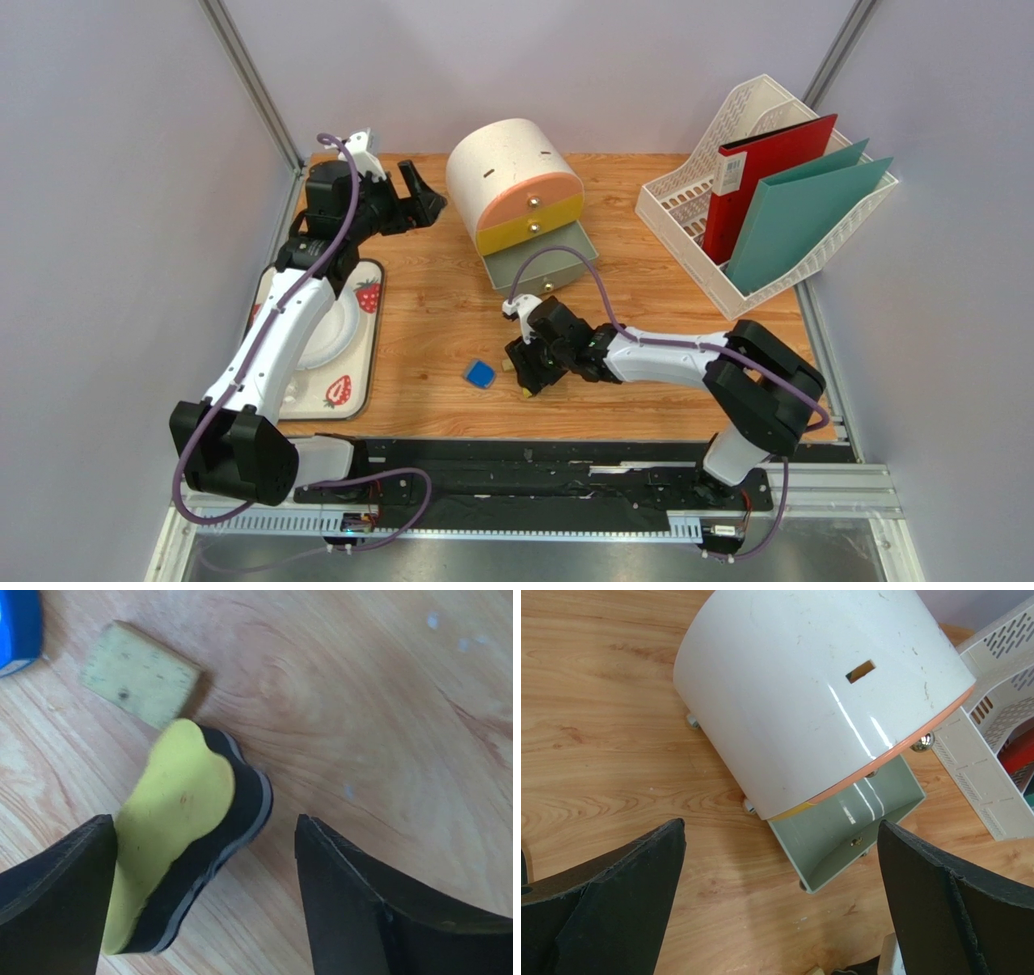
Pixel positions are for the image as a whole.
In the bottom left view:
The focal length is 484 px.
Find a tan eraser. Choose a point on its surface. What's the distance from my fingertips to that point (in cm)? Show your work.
Where the fingertips would meet: pixel (203, 827), depth ~ 14.9 cm
Tan eraser: pixel (140, 677), depth ~ 14.2 cm
Ahead = object depth - fingertip depth = 14.2 - 14.9 = -0.7 cm
Right of the fingertips ~ -1.9 cm
Down from the fingertips ~ -4.5 cm
Total distance = sqrt(ahead**2 + right**2 + down**2) = sqrt((-0.7)**2 + (-1.9)**2 + (-4.5)**2) = 4.9 cm
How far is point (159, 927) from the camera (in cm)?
13.1
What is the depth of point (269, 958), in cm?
16.8
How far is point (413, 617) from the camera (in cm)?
13.5
